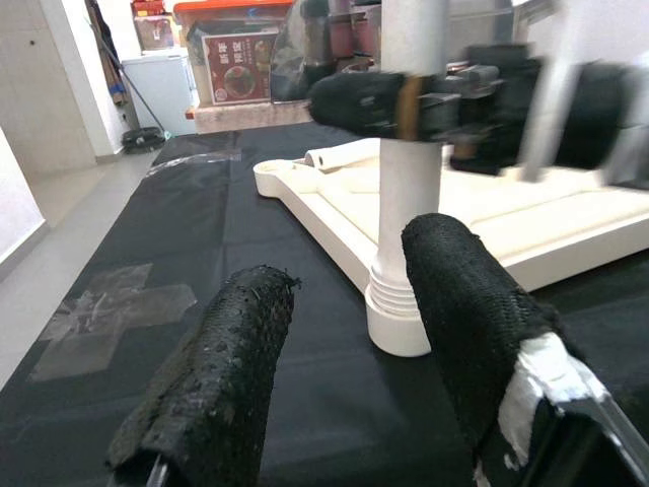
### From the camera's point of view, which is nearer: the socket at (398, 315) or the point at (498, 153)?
the point at (498, 153)

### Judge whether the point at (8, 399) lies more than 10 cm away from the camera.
yes

